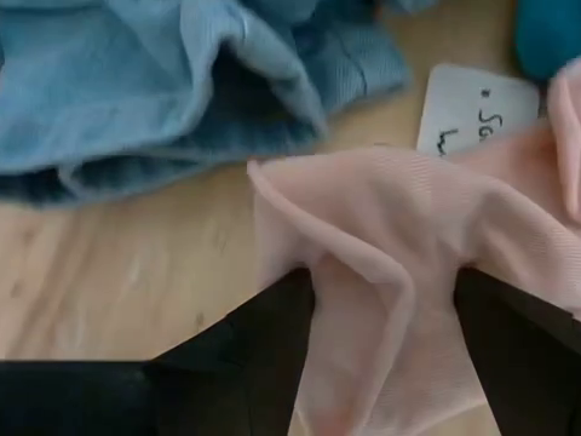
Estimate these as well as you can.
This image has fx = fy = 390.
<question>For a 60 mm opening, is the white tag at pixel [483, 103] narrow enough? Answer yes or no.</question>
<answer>Yes.</answer>
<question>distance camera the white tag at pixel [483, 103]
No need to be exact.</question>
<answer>Roughly 120 mm.</answer>
